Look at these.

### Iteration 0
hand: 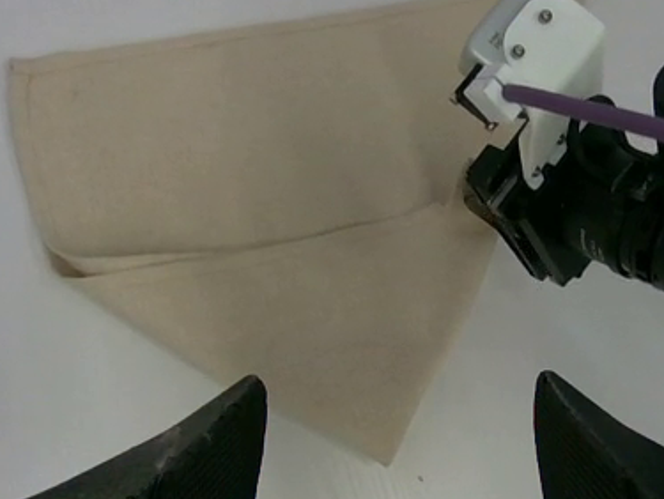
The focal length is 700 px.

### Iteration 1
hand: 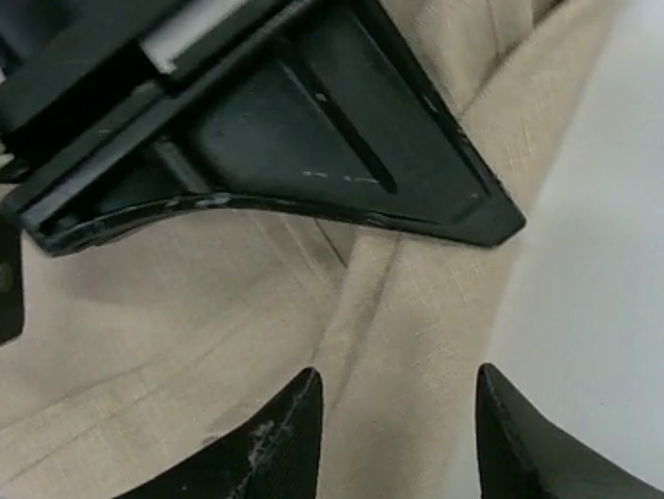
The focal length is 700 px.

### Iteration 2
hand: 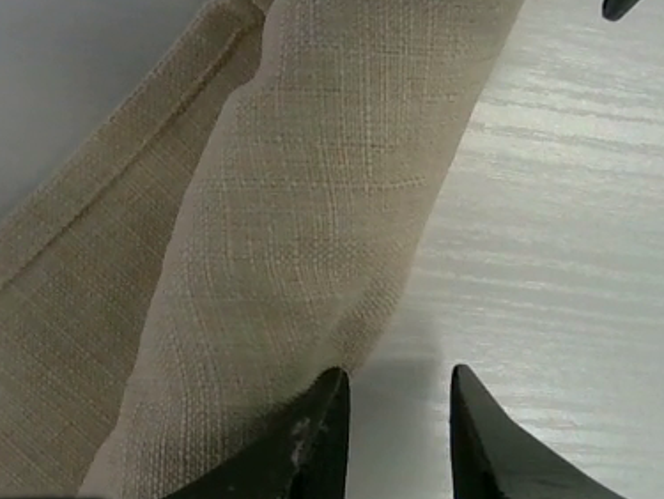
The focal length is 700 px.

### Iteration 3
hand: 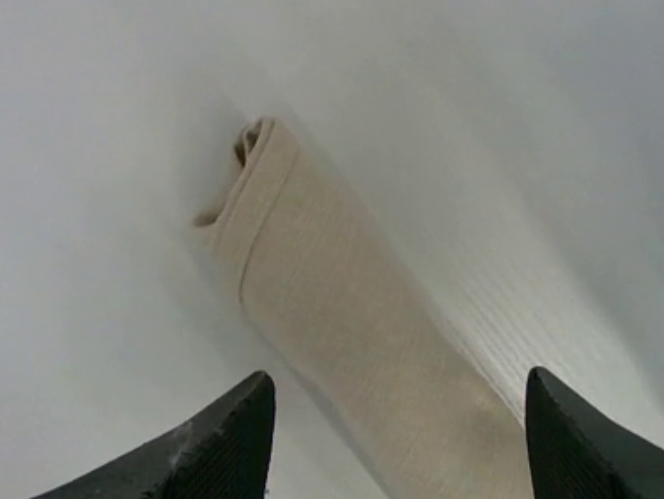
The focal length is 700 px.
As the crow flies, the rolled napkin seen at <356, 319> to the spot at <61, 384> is 4.1 in.
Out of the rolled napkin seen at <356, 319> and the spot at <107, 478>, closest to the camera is the spot at <107, 478>.
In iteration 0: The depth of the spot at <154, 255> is 17.9 in.
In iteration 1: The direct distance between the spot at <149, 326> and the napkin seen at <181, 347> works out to 0.7 in.
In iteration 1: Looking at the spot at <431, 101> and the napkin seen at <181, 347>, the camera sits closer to the spot at <431, 101>.
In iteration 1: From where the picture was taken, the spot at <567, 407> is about 7.3 in away.
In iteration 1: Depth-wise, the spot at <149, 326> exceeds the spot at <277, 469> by 6.5 in.
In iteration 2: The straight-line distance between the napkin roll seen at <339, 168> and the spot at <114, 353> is 2.7 in.
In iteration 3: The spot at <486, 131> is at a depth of 10.4 in.
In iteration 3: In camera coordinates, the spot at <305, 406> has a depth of 9.9 in.
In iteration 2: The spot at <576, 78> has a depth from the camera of 6.1 in.
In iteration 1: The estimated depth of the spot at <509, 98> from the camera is 7.3 in.
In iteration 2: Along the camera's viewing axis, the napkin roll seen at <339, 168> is 4.9 in out.
